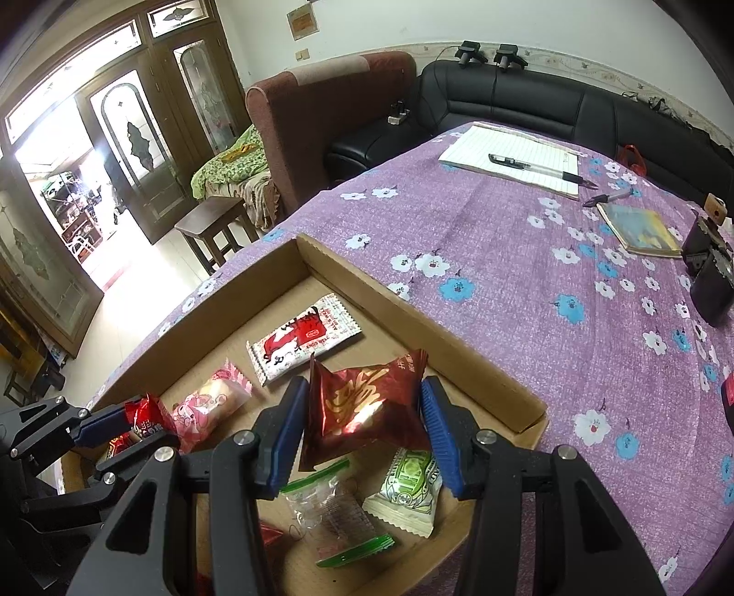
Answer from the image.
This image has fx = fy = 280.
22 centimeters — is the point at (462, 333) closer than that to the camera?
a. No b. Yes
b
Which one is closer up, the point at (526, 224) or the point at (498, 423)?
a. the point at (498, 423) b. the point at (526, 224)
a
Estimate depth: the point at (322, 315).
a. 8.1 centimeters b. 18.7 centimeters c. 12.3 centimeters d. 5.3 centimeters
b
What is the depth value of the point at (227, 86)?
a. 115.4 centimeters b. 201.5 centimeters c. 66.1 centimeters
b
For the point at (267, 182) and the point at (386, 513), whose distance to the camera is larger?
a. the point at (267, 182) b. the point at (386, 513)
a
Using depth, how far is the point at (227, 86) from the point at (267, 182)?
a. 208.9 centimeters b. 430.7 centimeters
a
